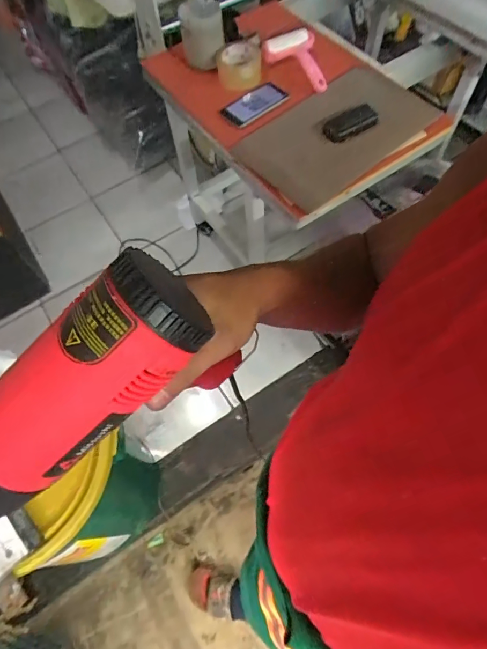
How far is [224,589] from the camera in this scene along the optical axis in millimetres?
1211

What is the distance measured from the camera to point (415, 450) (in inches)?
9.68

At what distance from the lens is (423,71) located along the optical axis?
1216mm

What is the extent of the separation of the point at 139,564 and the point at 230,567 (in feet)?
0.949

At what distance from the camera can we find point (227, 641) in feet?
3.967

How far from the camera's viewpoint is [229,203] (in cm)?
190.9

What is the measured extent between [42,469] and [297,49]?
3.457 feet

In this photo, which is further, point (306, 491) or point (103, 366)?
point (306, 491)

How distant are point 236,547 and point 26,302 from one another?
121.0 centimetres

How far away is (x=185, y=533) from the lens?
1.339 metres

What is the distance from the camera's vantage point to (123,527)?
121.8 centimetres

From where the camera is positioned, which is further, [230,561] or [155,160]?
[155,160]

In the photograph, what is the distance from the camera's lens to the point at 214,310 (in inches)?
11.20

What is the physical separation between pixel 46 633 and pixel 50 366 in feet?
4.438

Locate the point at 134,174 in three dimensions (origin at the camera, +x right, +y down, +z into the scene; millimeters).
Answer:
(-527, -727, 2008)

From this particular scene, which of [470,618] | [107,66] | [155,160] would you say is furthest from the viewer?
[155,160]

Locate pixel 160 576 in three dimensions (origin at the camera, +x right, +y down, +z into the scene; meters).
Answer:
(-0.260, 0.789, 1.298)

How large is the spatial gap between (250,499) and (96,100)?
1.847 meters

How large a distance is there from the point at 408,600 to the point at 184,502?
3.867ft

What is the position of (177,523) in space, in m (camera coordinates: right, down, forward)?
(-0.213, 0.647, 1.345)

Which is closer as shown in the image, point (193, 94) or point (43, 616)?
point (193, 94)

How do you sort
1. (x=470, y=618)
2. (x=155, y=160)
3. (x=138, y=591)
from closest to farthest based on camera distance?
1. (x=470, y=618)
2. (x=138, y=591)
3. (x=155, y=160)

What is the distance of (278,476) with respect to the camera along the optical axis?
0.436m
